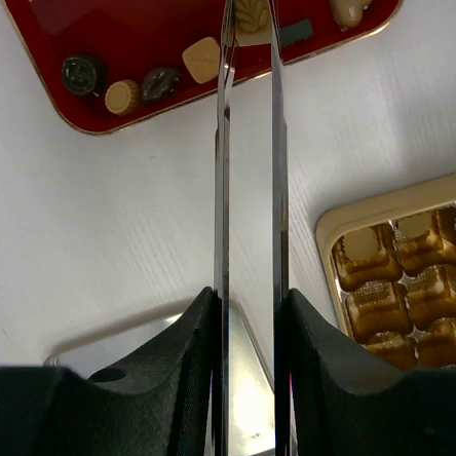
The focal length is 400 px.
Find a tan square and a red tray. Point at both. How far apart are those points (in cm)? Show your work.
Tan square: pixel (200, 57), depth ≈ 26.1 cm
Red tray: pixel (137, 36), depth ≈ 26.8 cm
Difference across the image ≈ 4.7 cm
Depth difference = 26.8 - 26.1 = 0.7 cm
Total distance = sqrt(difference across the image^2 + depth difference^2) = sqrt(4.7^2 + 0.7^2) = 4.8 cm
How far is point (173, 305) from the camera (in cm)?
33.5
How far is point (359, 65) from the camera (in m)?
0.27
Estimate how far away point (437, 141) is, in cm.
29.1
